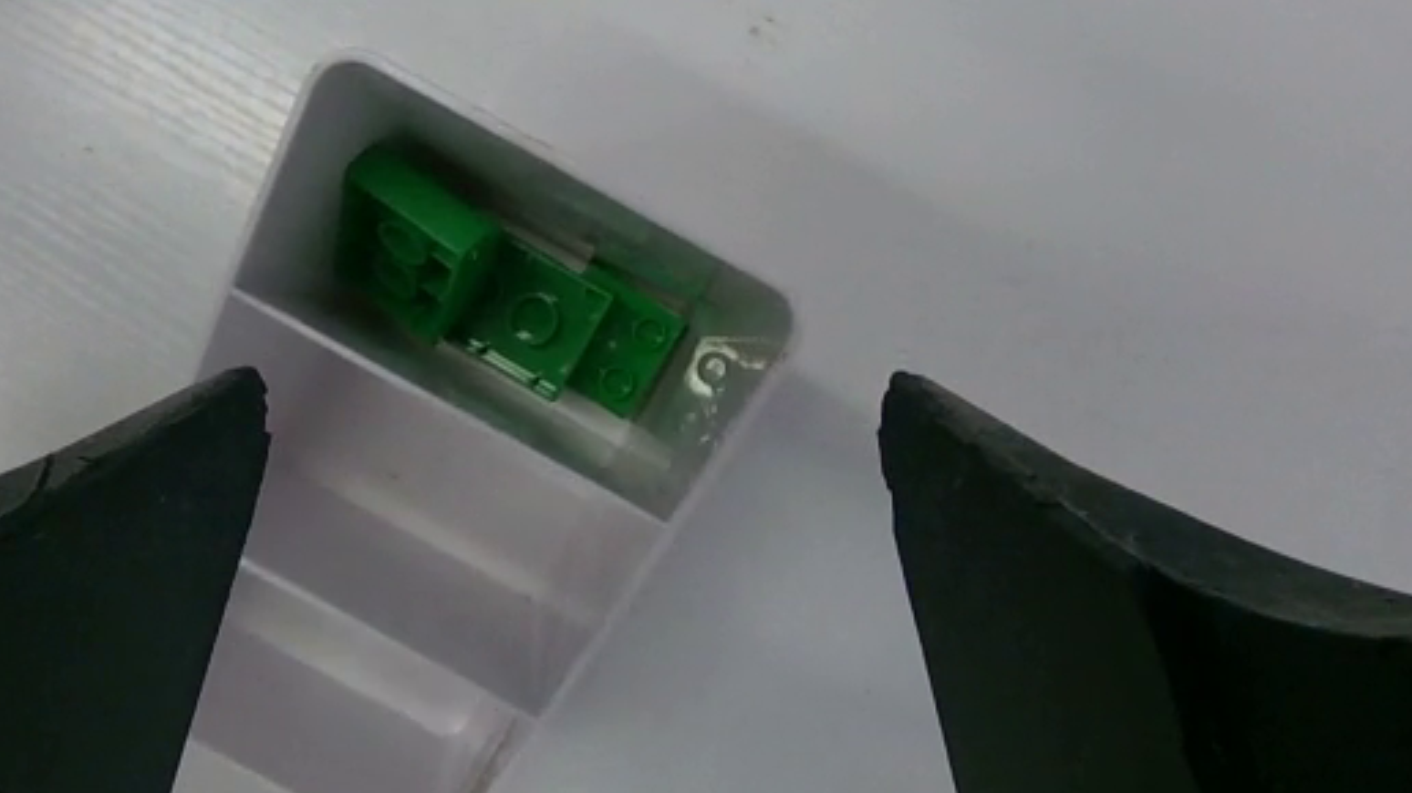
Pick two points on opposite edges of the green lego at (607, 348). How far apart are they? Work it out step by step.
True span ≈ 3.1 cm
Opposite edges: (583, 392), (640, 292)
Span in the image = √((640 - 583)² + (392 - 292)²) = 115 px
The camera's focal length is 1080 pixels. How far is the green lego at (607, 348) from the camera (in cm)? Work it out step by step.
Depth = focal length · true span / span in the image = 1080 · 3.1 / 115 = 29.1 cm
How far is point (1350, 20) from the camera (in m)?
0.331
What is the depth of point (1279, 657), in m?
0.061
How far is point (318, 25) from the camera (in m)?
0.315
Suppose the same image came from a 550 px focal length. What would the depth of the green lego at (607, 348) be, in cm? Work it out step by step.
Depth = focal length · true span / span in the image = 550 · 3.1 / 115 = 14.8 cm
